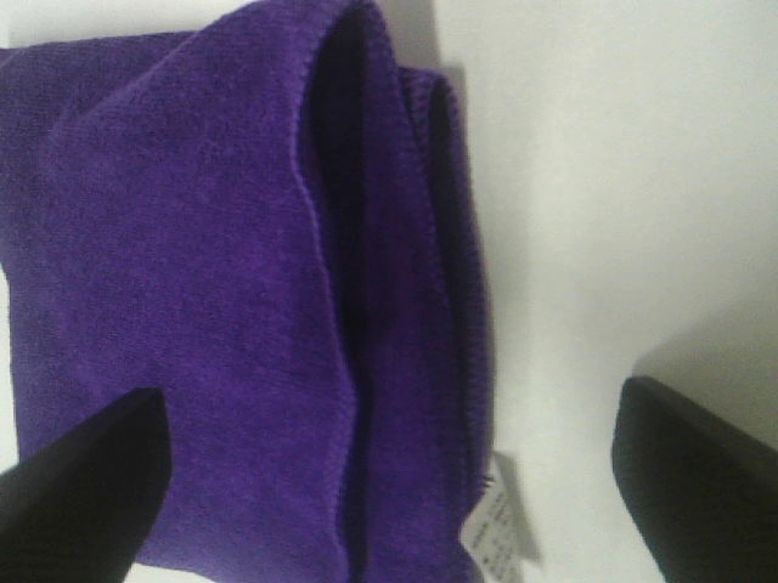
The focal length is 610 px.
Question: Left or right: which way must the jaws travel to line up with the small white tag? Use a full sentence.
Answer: Compared with the jaws, the small white tag is off to the right.

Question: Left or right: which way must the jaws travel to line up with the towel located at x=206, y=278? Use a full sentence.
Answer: Compared with the jaws, the towel is off to the left.

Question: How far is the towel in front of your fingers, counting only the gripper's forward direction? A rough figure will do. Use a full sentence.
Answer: Ignoring sideways offset, the towel is ahead of the fingertips along the gripper's axis by 51 mm.

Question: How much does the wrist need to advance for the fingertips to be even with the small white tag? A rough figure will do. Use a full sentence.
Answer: Along the gripper's pointing direction, the small white tag lies ahead of the fingertips by 9 mm.

